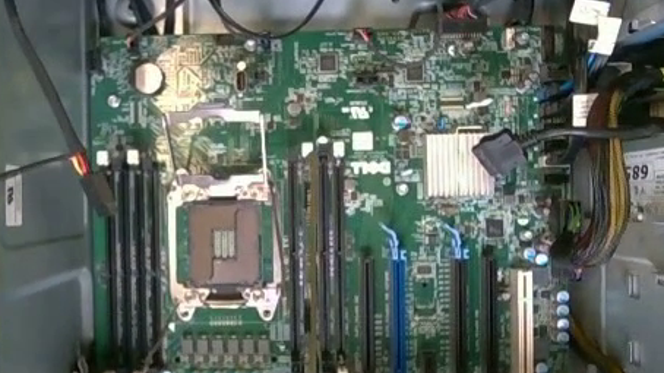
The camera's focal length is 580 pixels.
**Question:** How much is the width of the processor chip @ (223,227) (cm)? No need to be exact.
**Answer:** 5 centimetres

**Question:** How far is the silver heatsink @ (454,173) from me, looking through this camera (cm)? No need to be exact.
**Answer:** 38 centimetres

